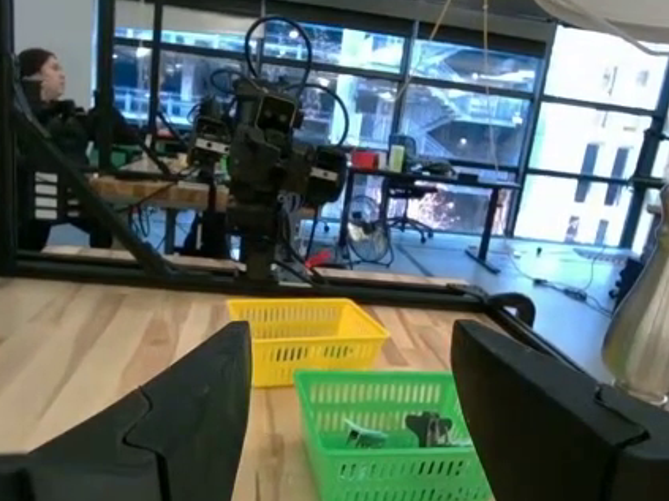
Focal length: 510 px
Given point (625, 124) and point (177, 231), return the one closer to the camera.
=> Point (177, 231).
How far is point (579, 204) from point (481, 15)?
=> ~188 cm.
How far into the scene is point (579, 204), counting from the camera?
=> ~476 cm.
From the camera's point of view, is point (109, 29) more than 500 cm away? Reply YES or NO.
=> NO.
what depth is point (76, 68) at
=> ~330 cm.
